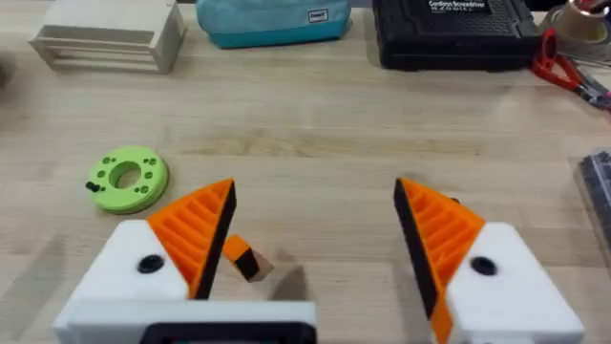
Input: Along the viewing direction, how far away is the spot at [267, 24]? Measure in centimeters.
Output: 53.9 centimeters.
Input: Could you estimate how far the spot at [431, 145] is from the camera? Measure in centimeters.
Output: 47.4 centimeters.
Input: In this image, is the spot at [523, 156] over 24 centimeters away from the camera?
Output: Yes.
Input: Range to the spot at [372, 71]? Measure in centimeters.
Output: 54.2 centimeters.
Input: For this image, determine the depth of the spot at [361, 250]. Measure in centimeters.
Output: 40.1 centimeters.
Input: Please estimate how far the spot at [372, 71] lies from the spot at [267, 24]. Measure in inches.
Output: 7.0 inches.
